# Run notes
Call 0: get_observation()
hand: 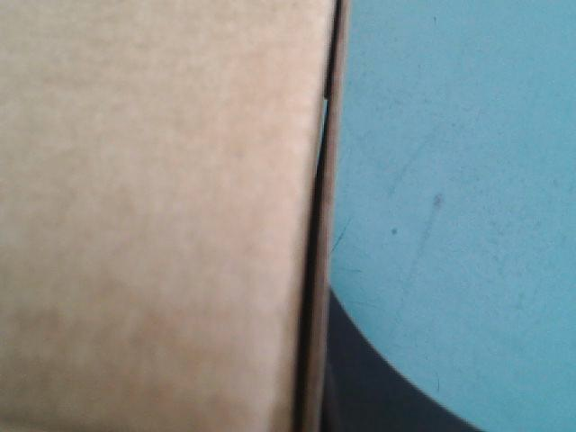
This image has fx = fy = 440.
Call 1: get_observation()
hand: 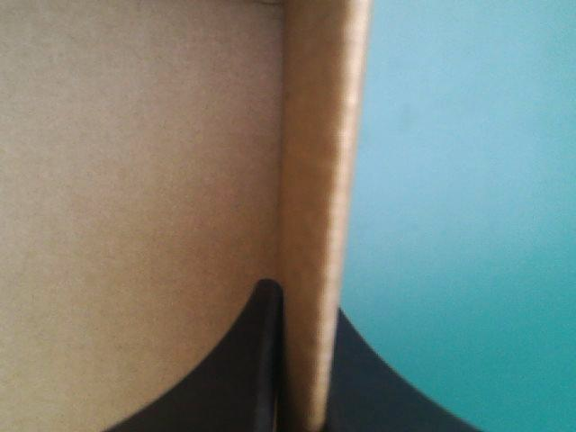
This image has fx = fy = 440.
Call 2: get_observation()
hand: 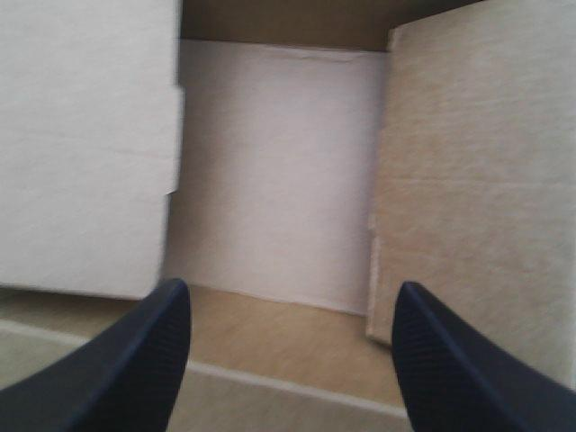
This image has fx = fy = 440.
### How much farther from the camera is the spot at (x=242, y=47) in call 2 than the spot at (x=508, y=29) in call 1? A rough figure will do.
98 mm.

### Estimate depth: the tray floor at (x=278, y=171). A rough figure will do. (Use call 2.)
300 mm.

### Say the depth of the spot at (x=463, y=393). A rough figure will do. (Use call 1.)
225 mm.

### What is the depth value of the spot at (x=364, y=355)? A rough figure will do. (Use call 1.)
83 mm.

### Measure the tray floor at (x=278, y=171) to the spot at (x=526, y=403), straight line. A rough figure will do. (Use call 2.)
240 mm.

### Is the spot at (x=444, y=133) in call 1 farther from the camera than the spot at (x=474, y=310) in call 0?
Nope.

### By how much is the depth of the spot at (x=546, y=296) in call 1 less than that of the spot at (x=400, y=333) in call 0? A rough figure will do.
66 mm.

